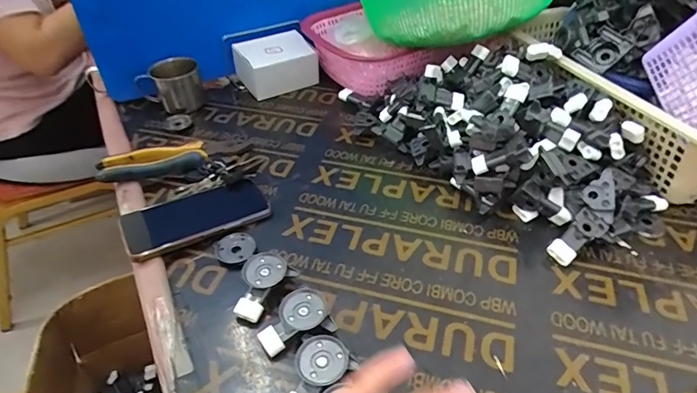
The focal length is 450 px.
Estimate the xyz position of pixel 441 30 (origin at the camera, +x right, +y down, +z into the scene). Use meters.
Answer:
(0.127, -0.226, 0.607)

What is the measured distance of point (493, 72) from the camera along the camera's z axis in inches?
24.53

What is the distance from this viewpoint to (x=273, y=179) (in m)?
0.583

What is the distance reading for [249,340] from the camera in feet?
1.360

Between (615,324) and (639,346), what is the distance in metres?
0.025

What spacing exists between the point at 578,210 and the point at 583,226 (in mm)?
26

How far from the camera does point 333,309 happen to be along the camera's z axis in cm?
44.2

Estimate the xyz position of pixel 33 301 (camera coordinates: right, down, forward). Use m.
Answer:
(-0.853, 0.285, 1.209)

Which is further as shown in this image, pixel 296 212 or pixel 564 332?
pixel 296 212

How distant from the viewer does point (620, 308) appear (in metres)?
0.440

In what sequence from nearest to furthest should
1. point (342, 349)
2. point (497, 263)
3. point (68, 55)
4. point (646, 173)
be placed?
point (342, 349), point (497, 263), point (646, 173), point (68, 55)

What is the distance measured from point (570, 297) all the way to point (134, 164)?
0.540 meters

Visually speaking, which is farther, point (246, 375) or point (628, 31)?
point (628, 31)

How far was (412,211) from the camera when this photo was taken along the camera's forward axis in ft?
1.790

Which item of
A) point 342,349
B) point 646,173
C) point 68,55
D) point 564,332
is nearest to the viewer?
point 342,349

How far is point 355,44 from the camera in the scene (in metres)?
0.742

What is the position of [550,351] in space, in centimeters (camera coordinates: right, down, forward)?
(18.4, 14.1, 40.6)

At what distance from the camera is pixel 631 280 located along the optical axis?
461 millimetres

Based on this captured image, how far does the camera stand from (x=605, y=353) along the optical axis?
404 mm

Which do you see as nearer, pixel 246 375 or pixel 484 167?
pixel 246 375

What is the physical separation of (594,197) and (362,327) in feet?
0.960

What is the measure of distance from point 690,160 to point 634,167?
0.056 m

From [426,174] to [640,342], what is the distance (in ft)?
0.967
